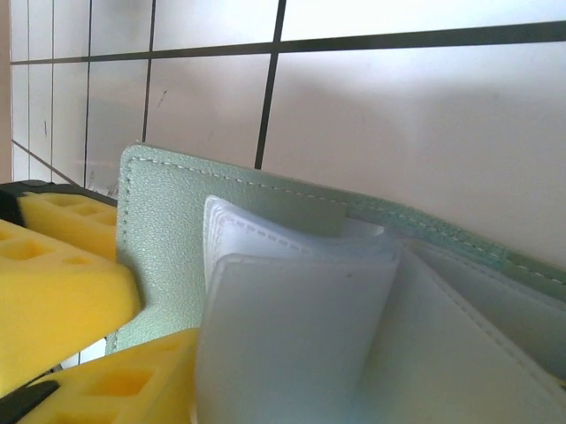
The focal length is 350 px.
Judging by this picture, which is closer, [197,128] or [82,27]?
[197,128]

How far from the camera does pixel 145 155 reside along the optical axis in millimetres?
94

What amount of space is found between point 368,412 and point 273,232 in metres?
0.047

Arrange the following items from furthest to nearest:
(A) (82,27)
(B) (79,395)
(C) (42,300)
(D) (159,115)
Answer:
(A) (82,27)
(D) (159,115)
(C) (42,300)
(B) (79,395)

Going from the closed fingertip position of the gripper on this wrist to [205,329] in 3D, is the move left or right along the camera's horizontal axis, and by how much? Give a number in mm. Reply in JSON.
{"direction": "left", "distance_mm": 17}

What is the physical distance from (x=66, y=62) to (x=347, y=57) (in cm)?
28.8

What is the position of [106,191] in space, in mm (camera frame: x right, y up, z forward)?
(-125, 17, 246)

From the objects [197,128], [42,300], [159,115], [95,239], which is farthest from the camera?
[159,115]

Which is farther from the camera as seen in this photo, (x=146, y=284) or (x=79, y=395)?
(x=146, y=284)

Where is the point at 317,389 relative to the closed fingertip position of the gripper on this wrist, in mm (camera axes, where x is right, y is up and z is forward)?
(5, -2, -20)

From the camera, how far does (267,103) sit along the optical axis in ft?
0.424

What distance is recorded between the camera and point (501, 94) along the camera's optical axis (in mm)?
78

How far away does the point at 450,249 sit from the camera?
3.37 inches

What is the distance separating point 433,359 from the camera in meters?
0.069

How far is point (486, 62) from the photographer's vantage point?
0.260 feet

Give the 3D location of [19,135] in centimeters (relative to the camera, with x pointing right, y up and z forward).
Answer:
(-34.0, 10.4, 44.7)

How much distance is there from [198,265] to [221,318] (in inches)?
1.27

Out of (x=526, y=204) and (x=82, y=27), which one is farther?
(x=82, y=27)

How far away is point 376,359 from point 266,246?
0.119 ft

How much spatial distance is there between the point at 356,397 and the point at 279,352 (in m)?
0.025

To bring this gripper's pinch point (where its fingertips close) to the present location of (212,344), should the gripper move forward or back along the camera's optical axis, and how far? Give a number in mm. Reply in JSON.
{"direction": "back", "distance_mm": 24}

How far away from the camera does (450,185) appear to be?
8.6 cm

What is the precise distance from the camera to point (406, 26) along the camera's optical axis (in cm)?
9.2

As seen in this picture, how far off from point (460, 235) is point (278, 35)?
3.59 inches

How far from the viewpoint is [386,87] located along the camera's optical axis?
3.80 inches

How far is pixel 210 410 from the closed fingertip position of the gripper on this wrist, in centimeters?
2.7

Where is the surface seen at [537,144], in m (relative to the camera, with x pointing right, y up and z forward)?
(0.054, 0.015, 0.074)
